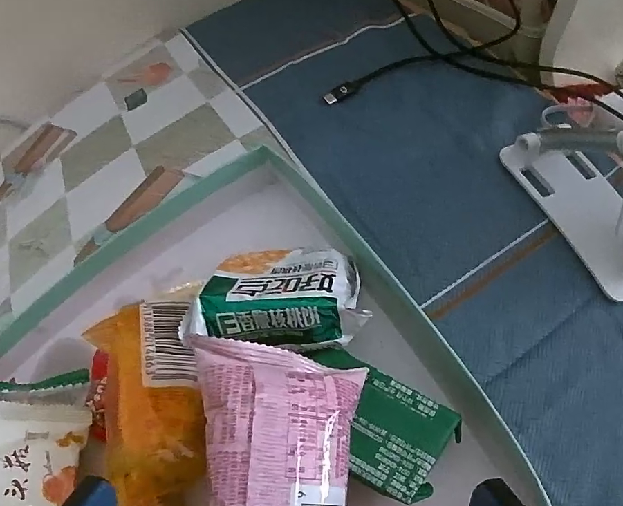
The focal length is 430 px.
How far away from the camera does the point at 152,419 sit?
0.137m

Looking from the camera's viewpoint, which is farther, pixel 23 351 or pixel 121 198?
pixel 121 198

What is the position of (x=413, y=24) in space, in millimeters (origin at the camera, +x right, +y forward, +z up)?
(90, 332, 208)

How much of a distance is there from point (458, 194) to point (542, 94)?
12.9cm

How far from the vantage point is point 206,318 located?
0.164m

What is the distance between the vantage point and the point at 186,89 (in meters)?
0.329

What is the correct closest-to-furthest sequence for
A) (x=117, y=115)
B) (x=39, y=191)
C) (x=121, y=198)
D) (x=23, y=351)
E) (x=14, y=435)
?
(x=14, y=435), (x=23, y=351), (x=121, y=198), (x=39, y=191), (x=117, y=115)

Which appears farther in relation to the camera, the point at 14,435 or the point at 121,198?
the point at 121,198

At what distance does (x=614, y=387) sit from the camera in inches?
6.39

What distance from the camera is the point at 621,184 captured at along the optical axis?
0.221 metres

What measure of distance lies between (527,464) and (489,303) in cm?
8.5

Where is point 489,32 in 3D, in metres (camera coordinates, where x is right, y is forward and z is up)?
(0.154, 0.319, 0.204)

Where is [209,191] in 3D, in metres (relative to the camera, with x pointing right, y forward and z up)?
(-0.056, 0.233, 0.036)

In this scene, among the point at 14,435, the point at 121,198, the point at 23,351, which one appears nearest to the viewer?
the point at 14,435

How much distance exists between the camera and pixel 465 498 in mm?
148

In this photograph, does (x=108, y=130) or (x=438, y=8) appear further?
(x=438, y=8)

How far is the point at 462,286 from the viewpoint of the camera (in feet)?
0.662

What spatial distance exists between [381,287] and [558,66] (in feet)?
0.750

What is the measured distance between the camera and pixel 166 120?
1.021ft

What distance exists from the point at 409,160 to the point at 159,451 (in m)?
0.205

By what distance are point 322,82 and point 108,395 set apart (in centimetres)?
25.4

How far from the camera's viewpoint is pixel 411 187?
23.7 cm

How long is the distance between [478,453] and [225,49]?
1.208 ft
